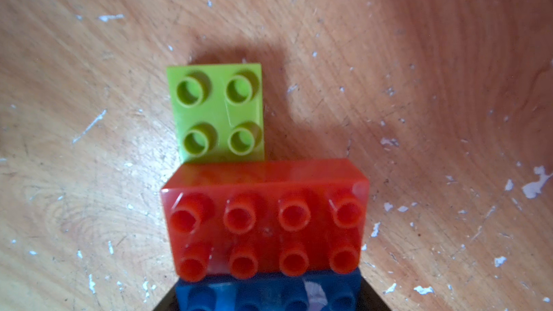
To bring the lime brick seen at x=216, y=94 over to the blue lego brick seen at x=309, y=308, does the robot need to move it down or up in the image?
Down
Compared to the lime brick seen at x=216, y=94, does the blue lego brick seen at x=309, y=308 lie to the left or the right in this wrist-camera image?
Right
